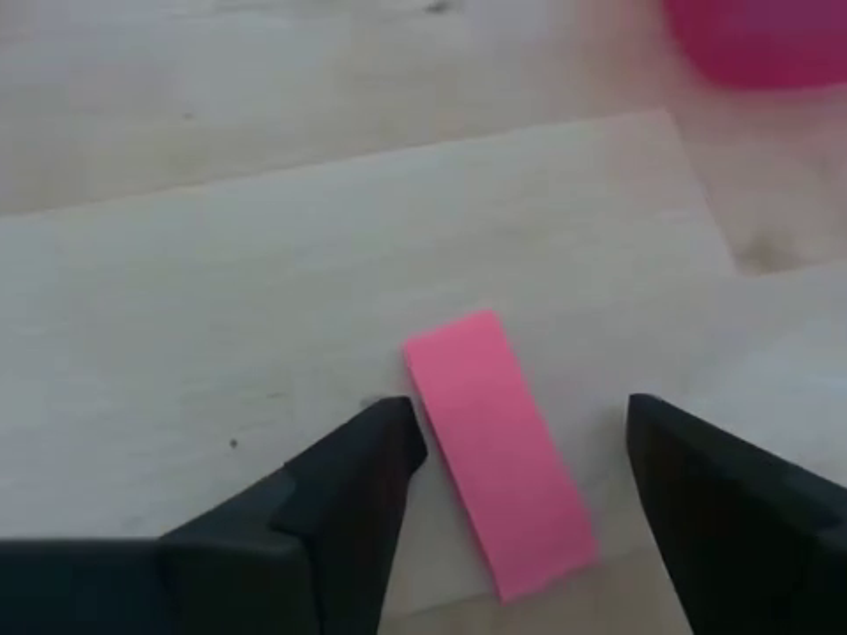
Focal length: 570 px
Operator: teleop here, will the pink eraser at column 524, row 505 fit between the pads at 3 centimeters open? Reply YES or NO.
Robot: YES.
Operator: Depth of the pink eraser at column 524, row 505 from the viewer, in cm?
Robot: About 9.2 centimeters from the camera.
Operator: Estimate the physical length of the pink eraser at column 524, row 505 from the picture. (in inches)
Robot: Estimated 1.8 inches.
